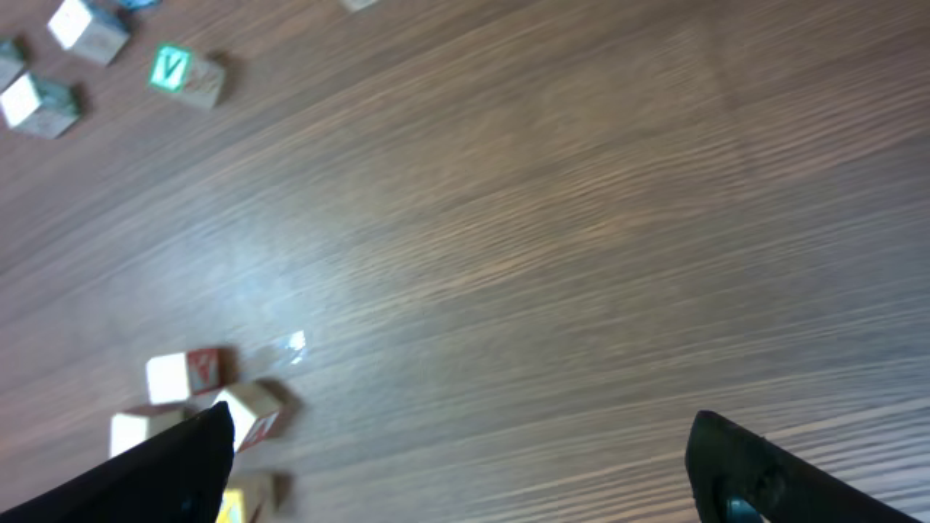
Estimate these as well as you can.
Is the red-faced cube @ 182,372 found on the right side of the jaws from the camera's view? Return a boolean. False
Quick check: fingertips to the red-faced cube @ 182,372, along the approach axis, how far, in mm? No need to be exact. 169mm
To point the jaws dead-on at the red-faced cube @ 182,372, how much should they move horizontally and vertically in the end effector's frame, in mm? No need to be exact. Left by 179mm; down by 118mm
